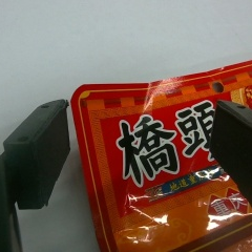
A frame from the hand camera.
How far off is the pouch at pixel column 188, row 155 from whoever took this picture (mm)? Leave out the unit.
116

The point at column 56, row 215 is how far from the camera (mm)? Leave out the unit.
104

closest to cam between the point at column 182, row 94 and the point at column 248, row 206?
point at column 248, row 206

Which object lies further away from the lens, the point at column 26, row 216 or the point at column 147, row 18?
point at column 147, row 18

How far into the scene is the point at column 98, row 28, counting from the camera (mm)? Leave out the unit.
150

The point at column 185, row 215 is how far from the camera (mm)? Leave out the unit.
101

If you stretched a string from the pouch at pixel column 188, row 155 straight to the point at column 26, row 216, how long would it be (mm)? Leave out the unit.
82

